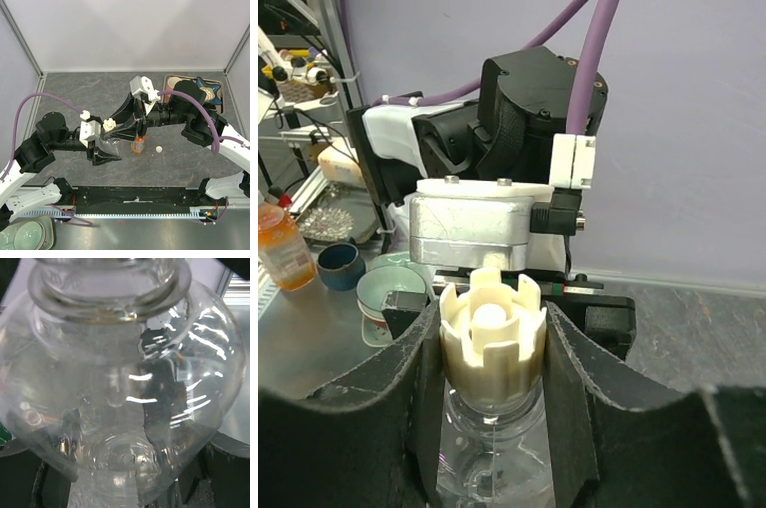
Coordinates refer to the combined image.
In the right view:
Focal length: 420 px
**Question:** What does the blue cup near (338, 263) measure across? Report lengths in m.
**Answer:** Approx. 0.087 m

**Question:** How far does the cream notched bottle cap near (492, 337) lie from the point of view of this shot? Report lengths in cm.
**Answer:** Approx. 11.2 cm

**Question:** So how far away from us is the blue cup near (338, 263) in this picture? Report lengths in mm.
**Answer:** Approx. 809 mm

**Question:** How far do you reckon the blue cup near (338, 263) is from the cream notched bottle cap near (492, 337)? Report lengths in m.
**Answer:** Approx. 0.764 m

